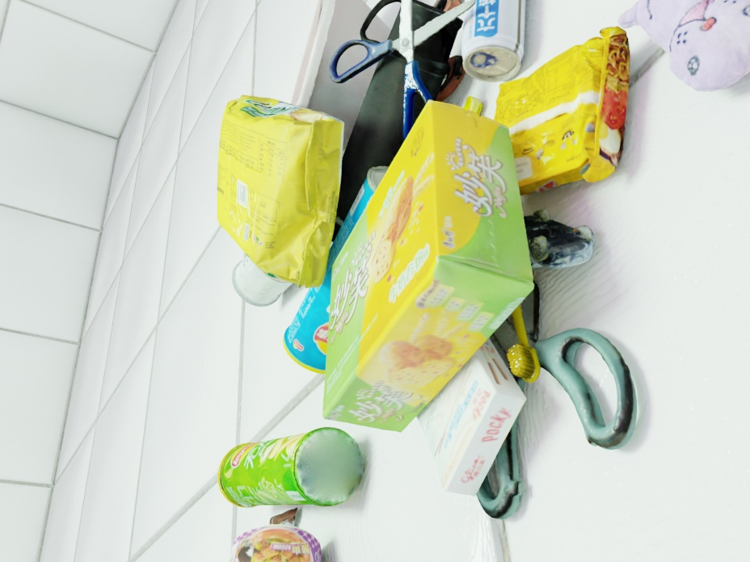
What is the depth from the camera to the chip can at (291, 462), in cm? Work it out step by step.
Opposite edges: (218, 468), (365, 466)
Actual size across the view ~ 15.0 cm
Size in pixels = sqrt((365 - 218)**2 + (468 - 466)**2) = 147 px
Focal length ~ 740 px
Distance = focal length * actual size / size in pixels = 740 * 15.0 / 147 = 75.5 cm
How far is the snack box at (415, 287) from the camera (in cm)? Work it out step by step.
Opposite edges: (503, 126), (334, 421)
Actual size across the view ~ 25.5 cm
Size in pixels = sqrt((503 - 334)**2 + (421 - 126)**2) = 340 px
Distance = focal length * actual size / size in pixels = 740 * 25.5 / 340 = 55.5 cm
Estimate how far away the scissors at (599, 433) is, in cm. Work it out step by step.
Opposite edges: (537, 287), (483, 509)
Actual size across the view ~ 15.7 cm
Size in pixels = sqrt((537 - 483)**2 + (509 - 287)**2) = 228 px
Distance = focal length * actual size / size in pixels = 740 * 15.7 / 228 = 51.0 cm
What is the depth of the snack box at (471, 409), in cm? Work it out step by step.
Opposite edges: (489, 340), (447, 491)
Actual size across the view ~ 11.8 cm
Size in pixels = sqrt((489 - 447)**2 + (491 - 340)**2) = 157 px
Distance = focal length * actual size / size in pixels = 740 * 11.8 / 157 = 55.6 cm
